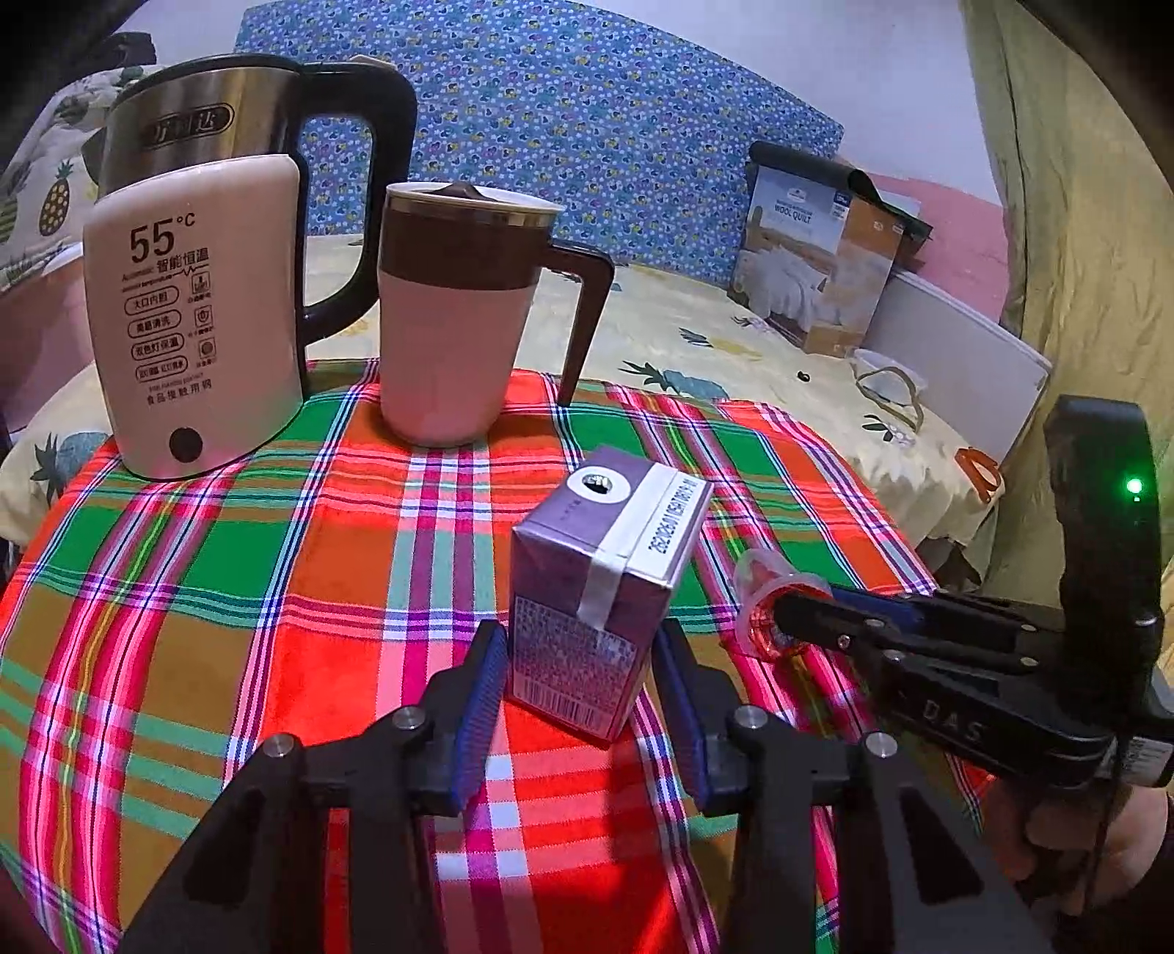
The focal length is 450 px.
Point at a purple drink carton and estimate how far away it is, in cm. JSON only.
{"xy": [594, 588], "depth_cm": 10.1}
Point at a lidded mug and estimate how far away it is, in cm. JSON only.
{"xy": [454, 309], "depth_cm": 17.7}
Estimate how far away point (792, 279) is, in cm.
105.8
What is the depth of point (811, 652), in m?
0.18
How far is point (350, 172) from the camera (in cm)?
80.3
